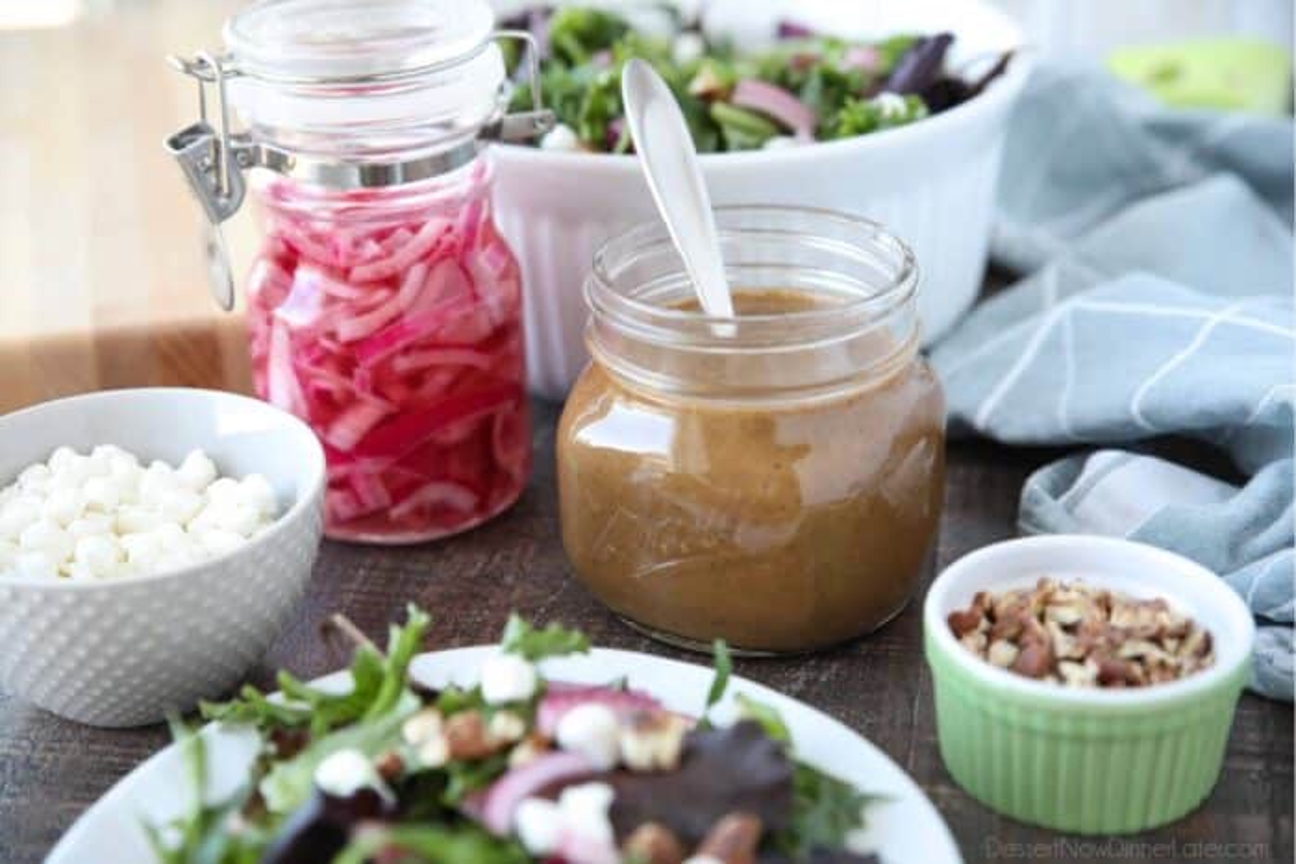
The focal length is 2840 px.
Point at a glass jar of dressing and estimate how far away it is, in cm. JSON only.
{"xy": [754, 437], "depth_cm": 64.5}
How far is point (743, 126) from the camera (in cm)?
77.2
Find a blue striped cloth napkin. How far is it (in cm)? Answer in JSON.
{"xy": [1145, 328], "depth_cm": 76.0}
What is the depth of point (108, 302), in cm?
80.9
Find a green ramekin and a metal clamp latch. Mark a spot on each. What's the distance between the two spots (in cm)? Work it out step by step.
Green ramekin: at (1076, 724), depth ≈ 59.3 cm
Metal clamp latch: at (243, 152), depth ≈ 69.8 cm
Gap in the image plane ≈ 22.9 cm
Depth gap = 69.8 - 59.3 = 10.5 cm
Total distance = √(gap in the image plane² + depth gap²) = √(22.9² + 10.5²) = 25.2 cm
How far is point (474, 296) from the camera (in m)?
0.707
